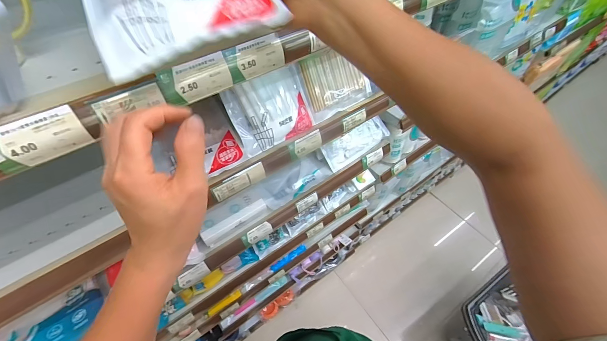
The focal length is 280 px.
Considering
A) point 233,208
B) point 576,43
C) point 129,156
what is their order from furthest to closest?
1. point 576,43
2. point 233,208
3. point 129,156

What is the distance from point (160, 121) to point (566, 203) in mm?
300

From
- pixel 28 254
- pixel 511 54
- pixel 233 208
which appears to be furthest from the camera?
pixel 511 54

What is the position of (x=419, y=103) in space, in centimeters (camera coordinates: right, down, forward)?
(10.6, -6.1, 25.2)

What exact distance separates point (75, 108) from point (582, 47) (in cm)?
193.7

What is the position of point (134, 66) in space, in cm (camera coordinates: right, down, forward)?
(-12.0, -7.4, 19.6)

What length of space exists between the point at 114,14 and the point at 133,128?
9.2cm

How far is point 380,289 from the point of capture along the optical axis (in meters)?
1.696

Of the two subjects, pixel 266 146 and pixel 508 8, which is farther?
pixel 508 8

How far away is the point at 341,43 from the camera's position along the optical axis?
243 mm

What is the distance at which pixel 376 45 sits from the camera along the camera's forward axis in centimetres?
23.2

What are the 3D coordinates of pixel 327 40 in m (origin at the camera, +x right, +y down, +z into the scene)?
(0.021, -0.116, 0.248)

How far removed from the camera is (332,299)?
4.419 ft

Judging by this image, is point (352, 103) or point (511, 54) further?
point (511, 54)

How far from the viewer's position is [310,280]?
4.035ft

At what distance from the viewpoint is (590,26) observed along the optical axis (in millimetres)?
1139

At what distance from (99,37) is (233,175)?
26.7cm

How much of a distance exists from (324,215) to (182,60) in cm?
64.3

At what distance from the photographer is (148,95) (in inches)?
10.61

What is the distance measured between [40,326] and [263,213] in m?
0.410

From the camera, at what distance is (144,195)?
0.190 m

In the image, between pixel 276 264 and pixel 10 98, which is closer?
pixel 10 98

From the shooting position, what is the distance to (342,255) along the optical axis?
1290 mm
